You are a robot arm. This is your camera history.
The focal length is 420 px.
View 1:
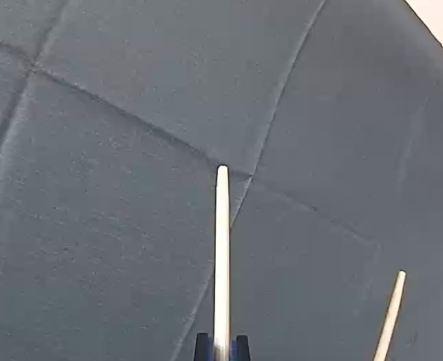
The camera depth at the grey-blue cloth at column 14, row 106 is 276 millimetres.
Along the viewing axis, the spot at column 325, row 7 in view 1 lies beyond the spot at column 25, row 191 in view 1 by 123 millimetres.
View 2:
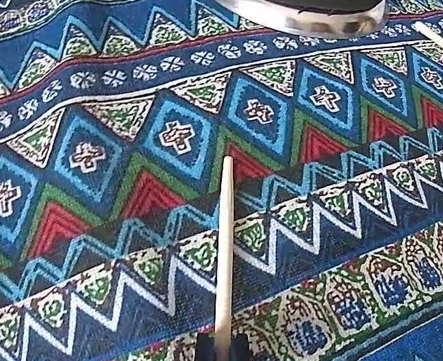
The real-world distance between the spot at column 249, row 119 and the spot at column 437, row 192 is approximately 88 millimetres.
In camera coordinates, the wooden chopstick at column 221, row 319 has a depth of 123 millimetres.
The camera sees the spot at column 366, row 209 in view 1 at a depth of 462 millimetres.
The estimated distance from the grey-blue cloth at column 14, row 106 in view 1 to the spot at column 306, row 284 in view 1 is 326 millimetres.
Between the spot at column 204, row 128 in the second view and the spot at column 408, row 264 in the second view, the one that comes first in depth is the spot at column 408, row 264 in the second view.
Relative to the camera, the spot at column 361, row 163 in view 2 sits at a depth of 169 millimetres.
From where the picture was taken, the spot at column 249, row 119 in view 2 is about 178 millimetres away.
